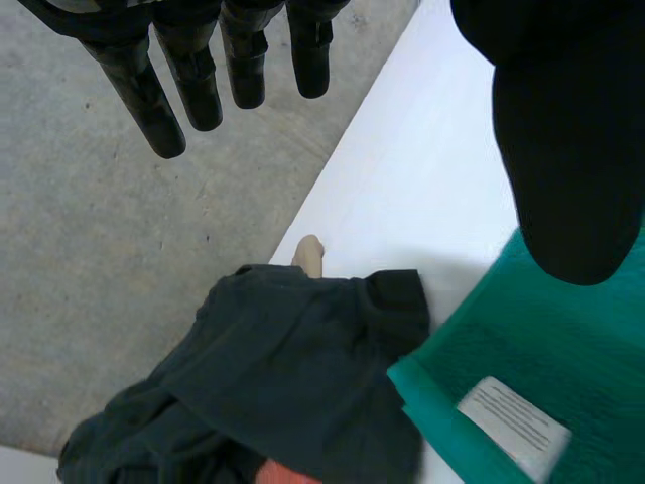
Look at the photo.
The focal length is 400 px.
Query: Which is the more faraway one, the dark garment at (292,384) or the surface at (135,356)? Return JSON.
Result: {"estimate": "surface at (135,356)"}
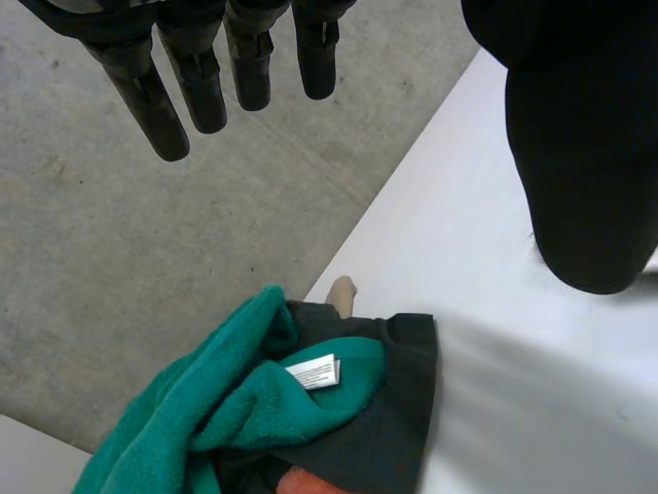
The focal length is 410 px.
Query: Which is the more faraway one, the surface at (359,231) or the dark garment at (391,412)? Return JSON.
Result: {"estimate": "surface at (359,231)"}
